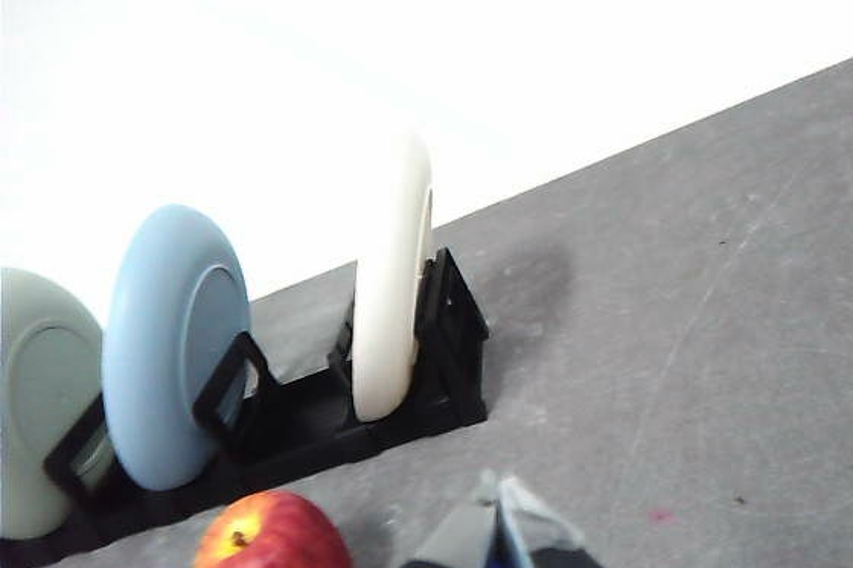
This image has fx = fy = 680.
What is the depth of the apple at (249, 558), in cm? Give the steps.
Physical size ≈ 7.4 cm
Edge pixels: (195, 558), (351, 558)
Size in the image = 351 - 195 = 156 px
Depth = focal length * physical size / size in the image = 680 * 7.4 / 156 = 32.3 cm
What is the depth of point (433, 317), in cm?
41.7
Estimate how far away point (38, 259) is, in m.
0.827
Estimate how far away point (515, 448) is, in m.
0.412
